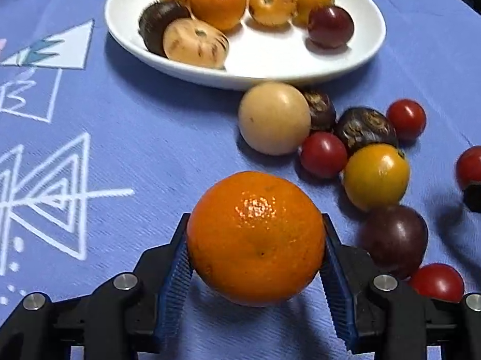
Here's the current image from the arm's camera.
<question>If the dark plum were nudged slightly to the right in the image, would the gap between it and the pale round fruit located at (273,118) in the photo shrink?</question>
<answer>No.</answer>
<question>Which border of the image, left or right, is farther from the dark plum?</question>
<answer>Left.</answer>
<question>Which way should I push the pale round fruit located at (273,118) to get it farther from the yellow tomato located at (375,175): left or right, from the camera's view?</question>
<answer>Left.</answer>
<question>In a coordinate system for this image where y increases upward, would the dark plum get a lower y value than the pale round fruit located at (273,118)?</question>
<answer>Yes.</answer>
